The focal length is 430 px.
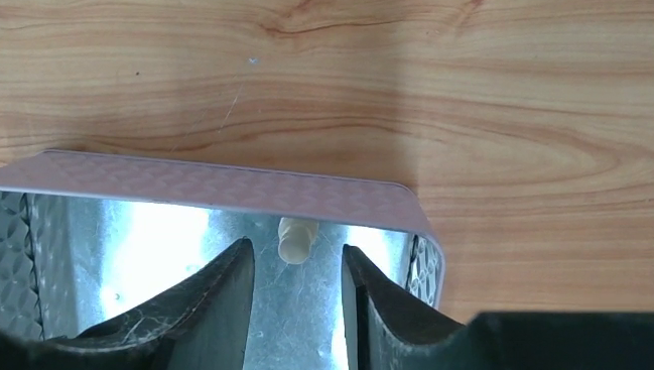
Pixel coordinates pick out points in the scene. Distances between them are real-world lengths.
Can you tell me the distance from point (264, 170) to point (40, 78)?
0.099 m

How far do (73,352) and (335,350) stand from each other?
17.8 centimetres

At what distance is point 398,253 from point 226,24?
0.387 ft

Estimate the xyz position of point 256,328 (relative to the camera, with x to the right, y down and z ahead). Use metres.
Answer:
(-0.034, 0.068, 0.202)

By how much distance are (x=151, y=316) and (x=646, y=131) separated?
193 mm

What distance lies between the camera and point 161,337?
6.9 centimetres

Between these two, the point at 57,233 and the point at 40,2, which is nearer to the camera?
the point at 40,2

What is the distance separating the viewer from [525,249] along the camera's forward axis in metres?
0.191

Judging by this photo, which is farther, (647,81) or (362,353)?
(647,81)

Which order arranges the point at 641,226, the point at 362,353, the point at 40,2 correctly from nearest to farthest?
the point at 362,353, the point at 40,2, the point at 641,226

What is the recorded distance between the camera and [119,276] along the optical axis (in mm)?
196

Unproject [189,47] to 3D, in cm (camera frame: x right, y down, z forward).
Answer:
(-5.4, -5.4, 16.9)

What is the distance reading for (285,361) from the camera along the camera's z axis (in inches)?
8.16

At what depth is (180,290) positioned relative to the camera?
9.8 cm

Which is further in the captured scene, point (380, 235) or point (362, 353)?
point (380, 235)

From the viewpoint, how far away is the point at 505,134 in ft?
0.581

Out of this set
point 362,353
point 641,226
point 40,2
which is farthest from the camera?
point 641,226

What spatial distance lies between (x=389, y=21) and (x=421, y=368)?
0.476 ft

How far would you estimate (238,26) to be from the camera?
6.57 inches

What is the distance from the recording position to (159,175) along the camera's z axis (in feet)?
0.519

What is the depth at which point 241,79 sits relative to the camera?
0.566 ft

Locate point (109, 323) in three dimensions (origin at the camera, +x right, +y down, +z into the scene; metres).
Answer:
(-0.042, 0.027, 0.081)

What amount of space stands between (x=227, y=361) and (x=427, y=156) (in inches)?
4.49
